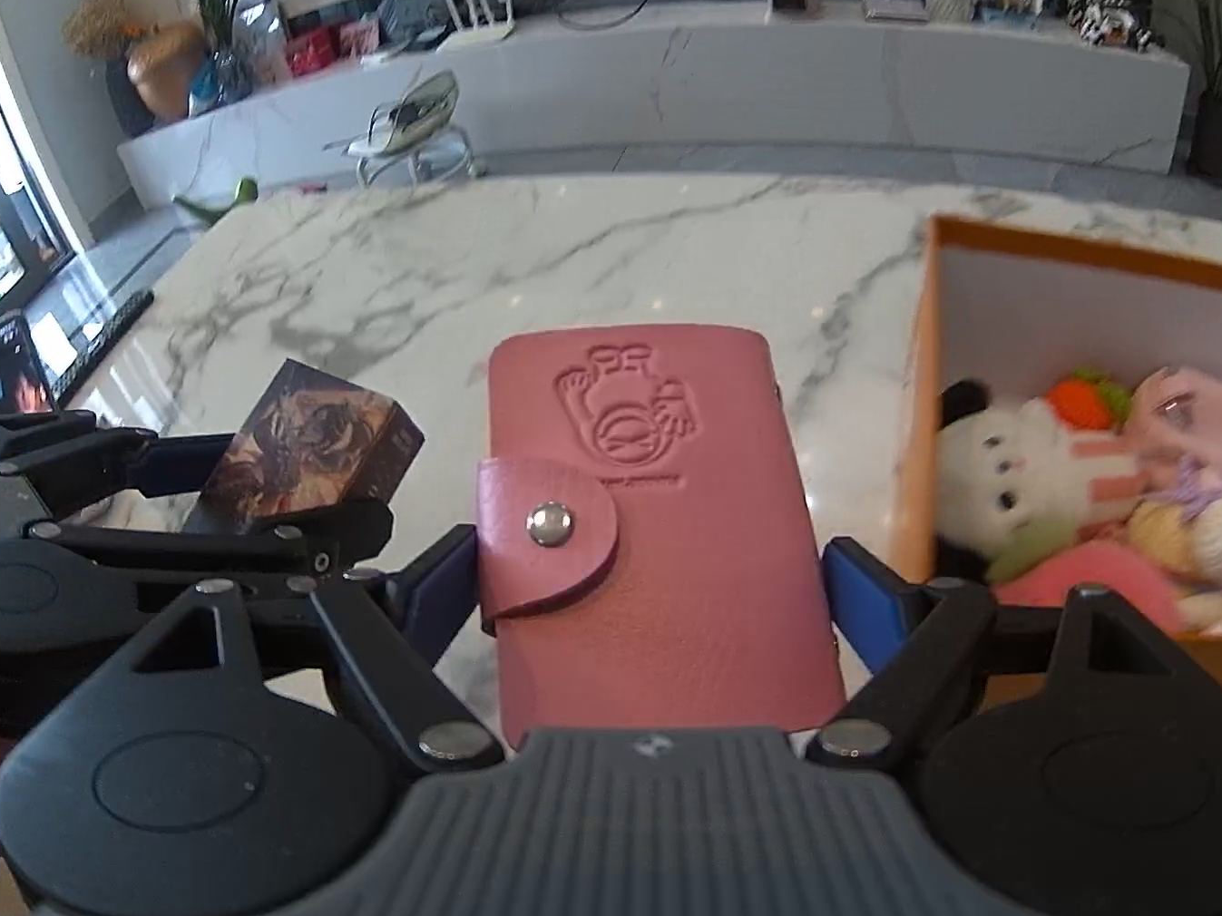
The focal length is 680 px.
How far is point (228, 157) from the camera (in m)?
1.863
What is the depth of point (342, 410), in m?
0.181
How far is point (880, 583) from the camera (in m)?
0.105
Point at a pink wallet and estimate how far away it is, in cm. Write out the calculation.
Position in the image: (646, 539)
Edges: (479, 541), (810, 523)
Size in the image = sqrt((810 - 479)**2 + (541 - 523)**2) = 331 px
Actual size ~ 6.4 cm
Depth = focal length * actual size / size in the image = 680 * 6.4 / 331 = 13.1 cm
